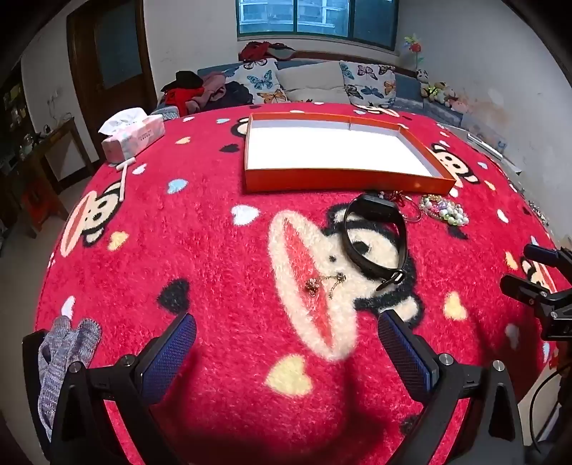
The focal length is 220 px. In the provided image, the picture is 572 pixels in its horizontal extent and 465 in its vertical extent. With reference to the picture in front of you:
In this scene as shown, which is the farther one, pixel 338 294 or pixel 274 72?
pixel 274 72

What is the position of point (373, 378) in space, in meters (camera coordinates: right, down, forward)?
(0.060, 0.091, 0.126)

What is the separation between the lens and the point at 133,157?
30.7cm

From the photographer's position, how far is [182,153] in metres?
0.31

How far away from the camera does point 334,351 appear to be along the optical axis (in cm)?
14.0

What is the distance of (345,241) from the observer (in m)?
0.19

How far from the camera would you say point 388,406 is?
0.368ft

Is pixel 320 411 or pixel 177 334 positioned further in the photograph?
pixel 320 411

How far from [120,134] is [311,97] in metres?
1.61

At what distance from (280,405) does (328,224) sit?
165 millimetres

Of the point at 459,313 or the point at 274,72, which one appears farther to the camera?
the point at 274,72

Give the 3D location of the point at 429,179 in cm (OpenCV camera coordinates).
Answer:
(19.1, -9.2, 23.9)

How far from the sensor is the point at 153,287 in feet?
0.55

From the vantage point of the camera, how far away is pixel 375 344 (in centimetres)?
14.1

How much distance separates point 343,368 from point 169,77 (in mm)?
2208

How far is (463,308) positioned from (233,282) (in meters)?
0.21

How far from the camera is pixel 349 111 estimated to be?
1.476ft

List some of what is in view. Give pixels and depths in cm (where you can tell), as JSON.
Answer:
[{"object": "pink tissue pack", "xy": [132, 134], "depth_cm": 29.2}, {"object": "white stick", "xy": [124, 175], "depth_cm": 27.7}, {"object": "black strap bracelet", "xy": [375, 240]}, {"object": "grey knitted cloth", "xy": [61, 358]}, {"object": "thin gold chain", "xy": [341, 278]}, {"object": "red-and-silver ring bangle", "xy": [397, 199]}]
